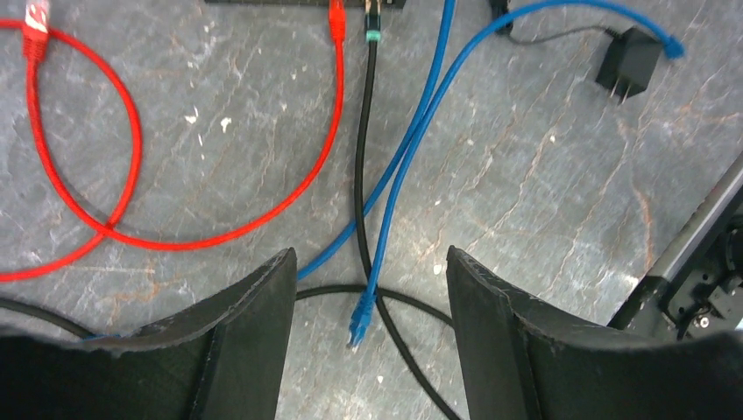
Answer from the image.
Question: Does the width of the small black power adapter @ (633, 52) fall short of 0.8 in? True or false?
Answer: false

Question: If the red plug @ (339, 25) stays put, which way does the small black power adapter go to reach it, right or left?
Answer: left

